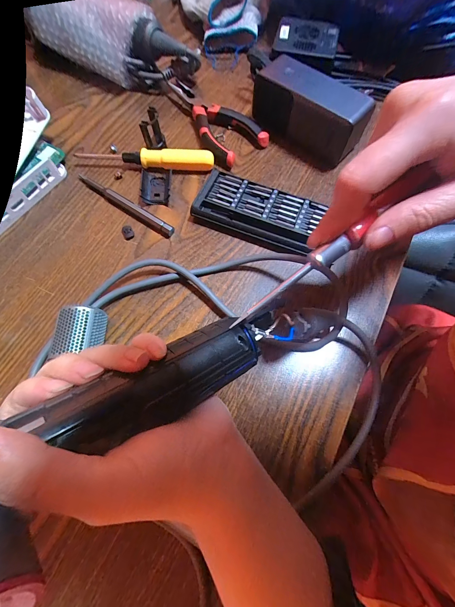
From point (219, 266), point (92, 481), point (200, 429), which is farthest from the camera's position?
point (219, 266)

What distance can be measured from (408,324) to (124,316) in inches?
16.60

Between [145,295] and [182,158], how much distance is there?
0.163m

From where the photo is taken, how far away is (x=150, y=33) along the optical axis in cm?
32.6

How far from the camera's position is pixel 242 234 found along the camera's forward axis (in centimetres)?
28.3

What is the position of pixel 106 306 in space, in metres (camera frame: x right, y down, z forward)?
(-0.116, 0.003, 0.259)

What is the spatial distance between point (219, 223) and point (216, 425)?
20.8cm

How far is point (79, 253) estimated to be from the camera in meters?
0.278

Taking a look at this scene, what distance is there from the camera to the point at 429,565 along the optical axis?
22.4 centimetres

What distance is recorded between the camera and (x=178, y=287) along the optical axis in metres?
0.267

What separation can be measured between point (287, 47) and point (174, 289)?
0.325 meters

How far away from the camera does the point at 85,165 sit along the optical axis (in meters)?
0.320

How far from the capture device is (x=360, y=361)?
241 millimetres

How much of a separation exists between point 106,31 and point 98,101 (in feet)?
0.237

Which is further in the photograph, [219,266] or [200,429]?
[219,266]

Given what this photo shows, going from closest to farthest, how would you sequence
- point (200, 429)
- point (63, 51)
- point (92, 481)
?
point (92, 481) < point (200, 429) < point (63, 51)

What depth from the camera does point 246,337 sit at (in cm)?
15.9

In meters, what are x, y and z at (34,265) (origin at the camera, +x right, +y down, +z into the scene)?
(-0.194, -0.039, 0.272)

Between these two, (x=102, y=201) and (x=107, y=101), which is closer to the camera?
(x=102, y=201)

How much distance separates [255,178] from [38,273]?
256 mm

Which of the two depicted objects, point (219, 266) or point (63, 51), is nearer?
point (219, 266)

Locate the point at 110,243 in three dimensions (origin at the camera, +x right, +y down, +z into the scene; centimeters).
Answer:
(-12.3, -6.3, 28.3)

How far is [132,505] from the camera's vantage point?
0.318ft
